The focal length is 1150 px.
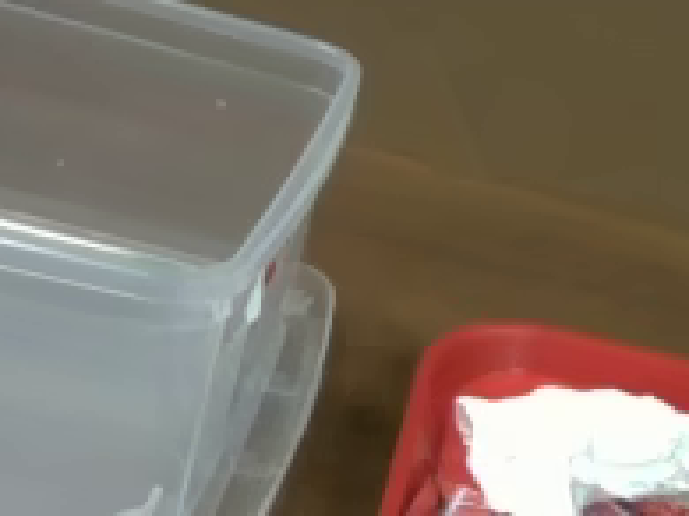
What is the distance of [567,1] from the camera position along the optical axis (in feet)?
1.87

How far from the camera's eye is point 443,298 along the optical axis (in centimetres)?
50.0

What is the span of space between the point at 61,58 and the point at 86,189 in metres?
0.05

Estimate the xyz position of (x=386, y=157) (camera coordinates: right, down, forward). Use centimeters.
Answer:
(2.4, -5.2, 61.7)

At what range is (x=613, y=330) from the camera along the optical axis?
500mm

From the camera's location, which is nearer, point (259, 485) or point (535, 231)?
point (259, 485)

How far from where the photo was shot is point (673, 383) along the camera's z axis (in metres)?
0.45

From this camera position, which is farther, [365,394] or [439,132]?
[439,132]

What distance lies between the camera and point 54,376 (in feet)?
0.97

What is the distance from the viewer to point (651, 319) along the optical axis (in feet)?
1.68

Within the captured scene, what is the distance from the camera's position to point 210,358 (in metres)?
0.29

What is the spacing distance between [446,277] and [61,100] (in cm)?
16.6

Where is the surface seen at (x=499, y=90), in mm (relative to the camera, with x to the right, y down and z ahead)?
(79, -85, 594)

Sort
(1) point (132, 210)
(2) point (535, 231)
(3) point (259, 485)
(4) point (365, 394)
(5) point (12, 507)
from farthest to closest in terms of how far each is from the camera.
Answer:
(2) point (535, 231) → (1) point (132, 210) → (4) point (365, 394) → (3) point (259, 485) → (5) point (12, 507)

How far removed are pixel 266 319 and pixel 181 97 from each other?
0.392 ft

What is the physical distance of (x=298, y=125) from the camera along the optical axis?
43.6 cm

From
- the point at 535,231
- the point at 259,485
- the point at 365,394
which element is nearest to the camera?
the point at 259,485

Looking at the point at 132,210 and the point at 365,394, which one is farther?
the point at 132,210

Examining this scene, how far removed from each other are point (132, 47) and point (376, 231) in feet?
0.48

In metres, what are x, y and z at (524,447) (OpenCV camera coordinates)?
(0.056, 0.060, 0.361)

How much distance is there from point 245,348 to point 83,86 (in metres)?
0.16

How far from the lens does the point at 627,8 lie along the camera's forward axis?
1.856ft

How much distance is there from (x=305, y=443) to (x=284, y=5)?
0.895ft
